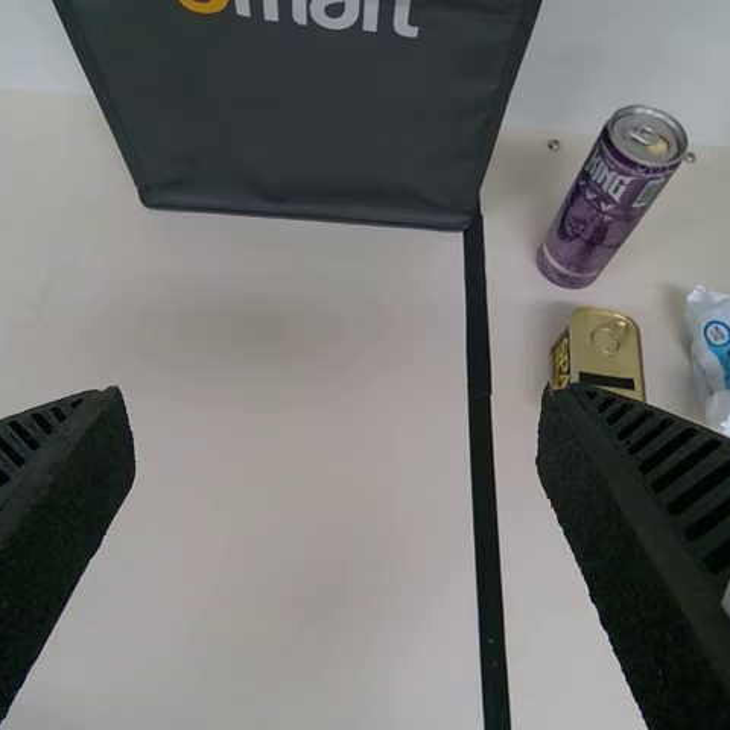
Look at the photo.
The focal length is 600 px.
For a 80 millimetres opening, is the purple can narrow enough?
Yes

Give me the longest visible dimension of the purple can. Reply in plain English.
That's around 156 millimetres.

How far into the scene is the small tin near [598, 350], counting from the camera? Reply in plain English.
448 millimetres, roughly.

